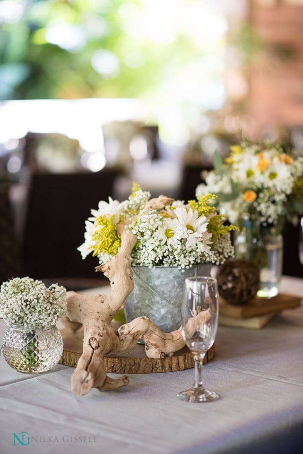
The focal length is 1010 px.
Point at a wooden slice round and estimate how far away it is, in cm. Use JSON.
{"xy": [130, 357], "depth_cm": 178.1}
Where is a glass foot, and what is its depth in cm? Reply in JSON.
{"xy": [198, 395], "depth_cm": 162.5}
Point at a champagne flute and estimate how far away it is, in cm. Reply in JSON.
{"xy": [199, 329], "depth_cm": 157.8}
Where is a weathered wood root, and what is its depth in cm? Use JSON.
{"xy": [103, 318], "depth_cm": 174.0}
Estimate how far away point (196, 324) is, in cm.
157.7
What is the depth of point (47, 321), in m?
1.668
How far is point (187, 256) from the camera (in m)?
1.805
